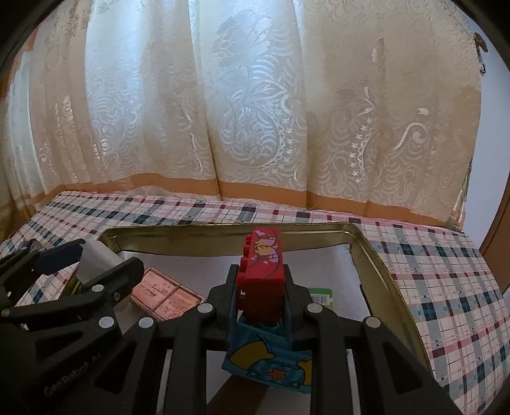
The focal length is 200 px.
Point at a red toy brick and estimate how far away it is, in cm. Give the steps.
Position in the image: (263, 271)
Endpoints: (237, 274), (284, 276)
Size in the image = √((284 - 237)² + (276 - 274)²) = 47 px
Real size ≈ 2.4 cm
Distance = focal length × real size / size in the image = 200 × 2.4 / 47 = 10.2 cm
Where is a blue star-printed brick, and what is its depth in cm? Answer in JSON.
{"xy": [270, 364], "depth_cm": 8.9}
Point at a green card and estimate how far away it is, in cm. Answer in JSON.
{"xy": [320, 295], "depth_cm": 14.3}
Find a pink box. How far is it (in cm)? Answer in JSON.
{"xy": [165, 293], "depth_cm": 15.2}
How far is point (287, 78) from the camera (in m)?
0.195
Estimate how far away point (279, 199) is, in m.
0.314
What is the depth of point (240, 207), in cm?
31.1
